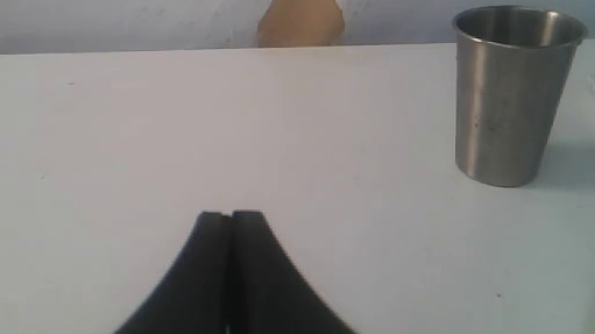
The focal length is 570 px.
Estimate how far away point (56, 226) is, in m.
0.442
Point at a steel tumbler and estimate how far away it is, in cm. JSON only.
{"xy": [509, 94], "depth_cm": 39.9}
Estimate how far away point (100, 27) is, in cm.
81.6
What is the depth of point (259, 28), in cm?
80.2
